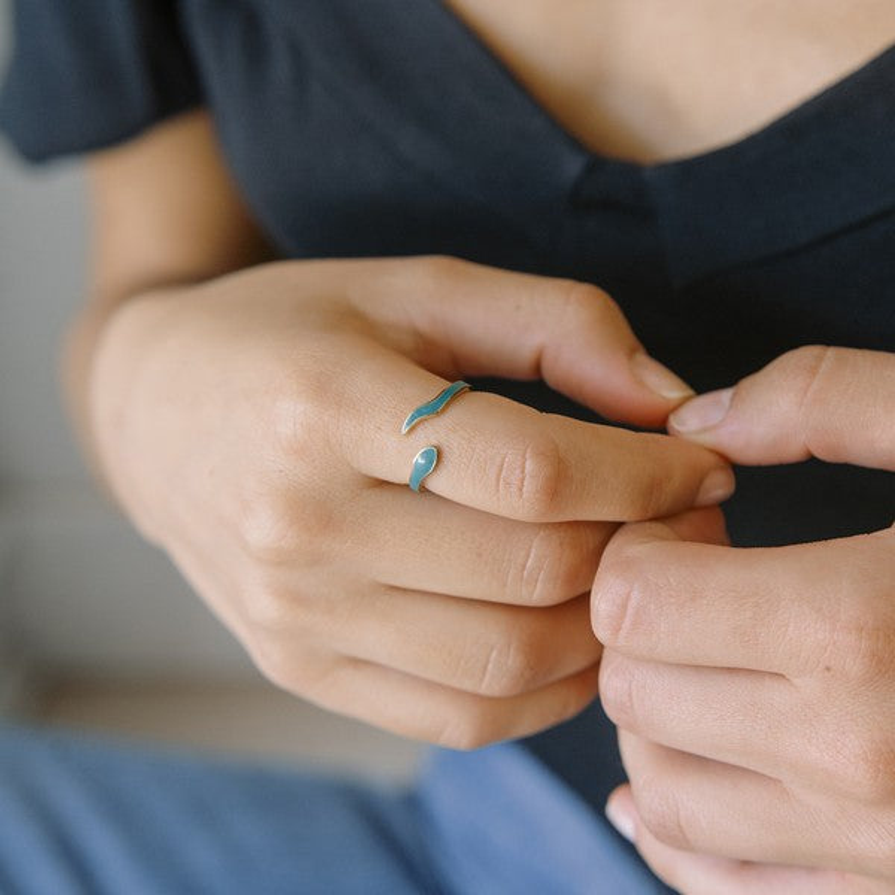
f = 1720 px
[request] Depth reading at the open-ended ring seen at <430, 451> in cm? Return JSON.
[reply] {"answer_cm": 27.1}
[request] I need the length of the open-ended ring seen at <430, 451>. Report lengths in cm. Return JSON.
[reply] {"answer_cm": 1.8}
